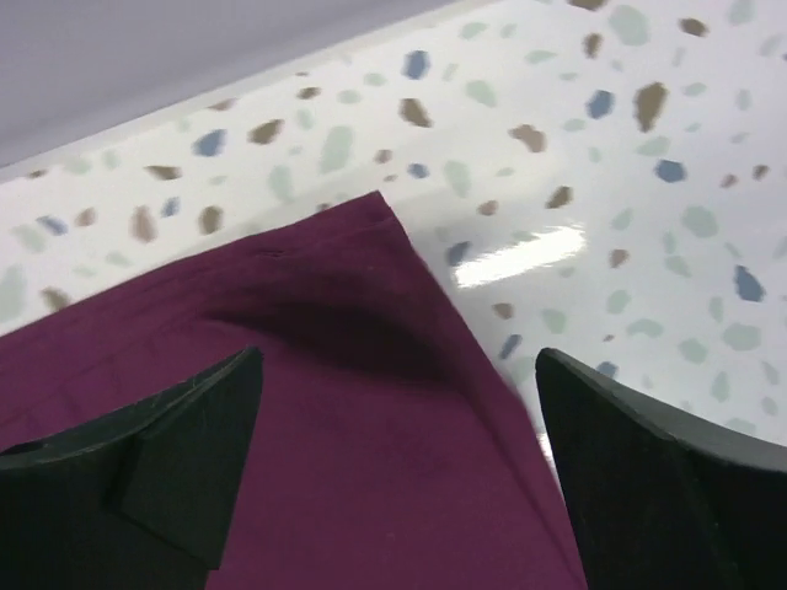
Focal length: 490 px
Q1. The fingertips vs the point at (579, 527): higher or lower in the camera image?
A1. higher

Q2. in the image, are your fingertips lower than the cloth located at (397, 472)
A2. no

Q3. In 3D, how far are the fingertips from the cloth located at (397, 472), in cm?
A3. 13.8 cm

